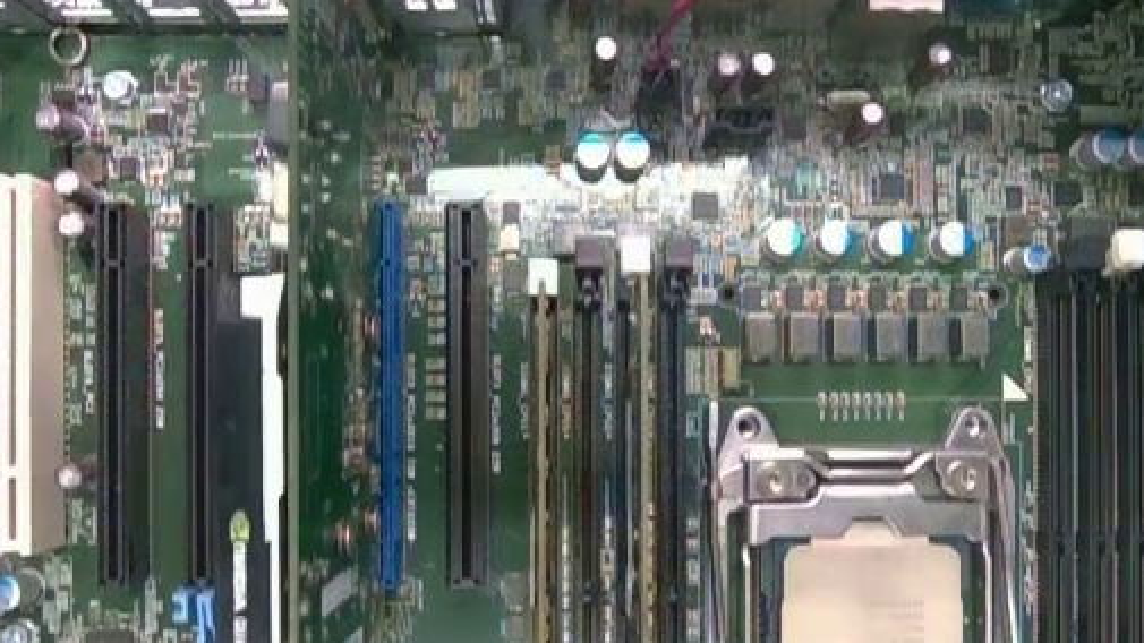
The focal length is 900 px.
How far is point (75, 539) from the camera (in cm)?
21.4
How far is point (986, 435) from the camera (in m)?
0.219
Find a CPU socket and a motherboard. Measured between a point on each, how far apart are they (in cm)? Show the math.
CPU socket: pixel (866, 560), depth ≈ 21.2 cm
Motherboard: pixel (465, 390), depth ≈ 21.4 cm
Offset in the image plane ≈ 10.3 cm
Depth offset = 21.4 - 21.2 = 0.2 cm
Straight-line distance = sqrt(offset in the image plane^2 + depth offset^2) = sqrt(10.3^2 + 0.2^2) = 10.3 cm
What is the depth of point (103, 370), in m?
0.208
